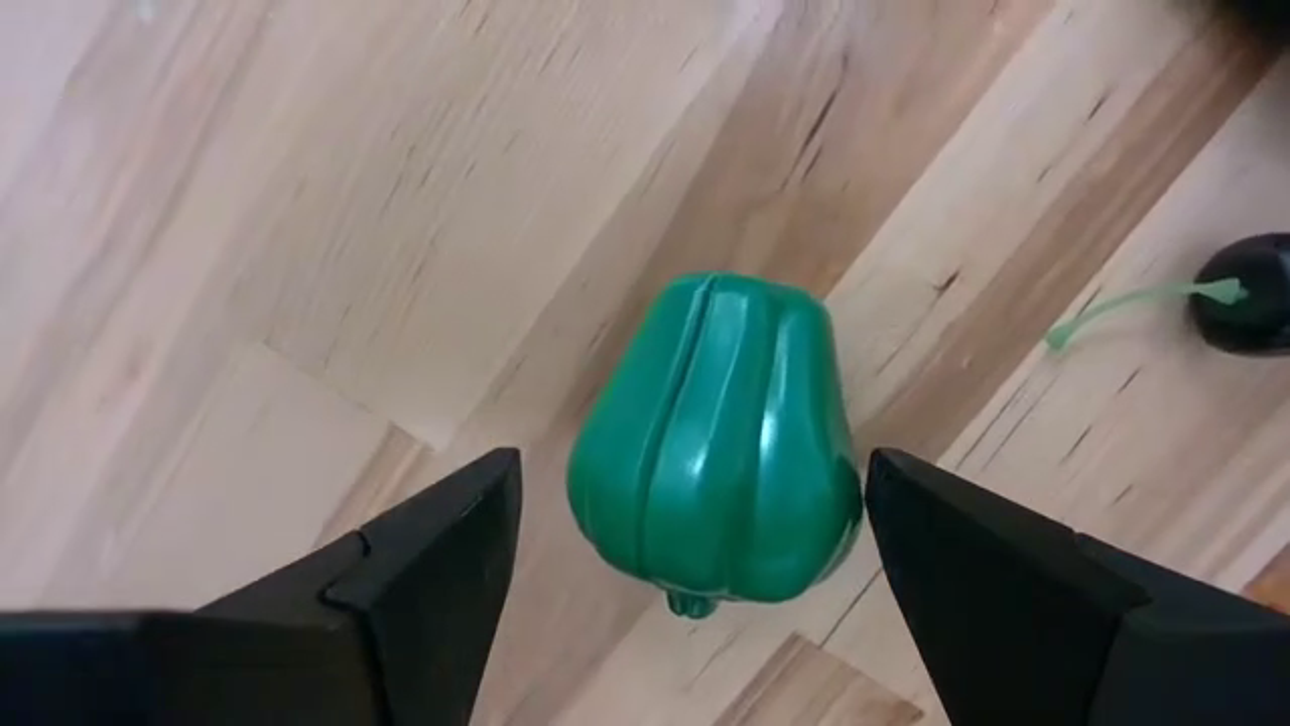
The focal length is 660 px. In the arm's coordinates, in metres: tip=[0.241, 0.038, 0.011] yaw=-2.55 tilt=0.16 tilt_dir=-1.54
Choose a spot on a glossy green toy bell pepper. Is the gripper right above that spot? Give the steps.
Glossy green toy bell pepper: at (710, 438)
Going straight down, the gripper lands at: (709, 482)
Error right in the image: about -0.002 m
Error up in the image: about 0.012 m
Image right, in the arm's axes = (cos(yaw), sin(yaw)) = (cos(-2.55), sin(-2.55)) = (-0.830, -0.558)
Image up, in the arm's axes = (-sin(yaw), cos(yaw)) = (0.558, -0.830)
Move = error right * image right + error up * image up = -0.002 * (-0.830, -0.558) + 0.012 * (0.558, -0.830) = (0.008, -0.009) m
New position = tip + move = (0.241, 0.038) + (0.008, -0.009) = (0.249, 0.029) m
Length of the move = sqrt(0.008^2 + (-0.009)^2) = 0.012 m
Lined up (within 0.02 m)? 0.012 < 0.02, so yes
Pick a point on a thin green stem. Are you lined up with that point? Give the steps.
Thin green stem: at (1214, 291)
Going straight down, the gripper lands at: (709, 482)
Error right in the image: about 0.103 m
Error up in the image: about 0.030 m
Image right, in the arm's axes = (cos(yaw), sin(yaw)) = (cos(-2.55), sin(-2.55)) = (-0.830, -0.558)
Image up, in the arm's axes = (-sin(yaw), cos(yaw)) = (0.558, -0.830)
Move = error right * image right + error up * image up = 0.103 * (-0.830, -0.558) + 0.030 * (0.558, -0.830) = (-0.069, -0.082) m
New position = tip + move = (0.241, 0.038) + (-0.069, -0.082) = (0.172, -0.044) m
Length of the move = sqrt((-0.069)^2 + (-0.082)^2) = 0.107 m
Lined up (within 0.02 m)? 0.107 >= 0.02, so no
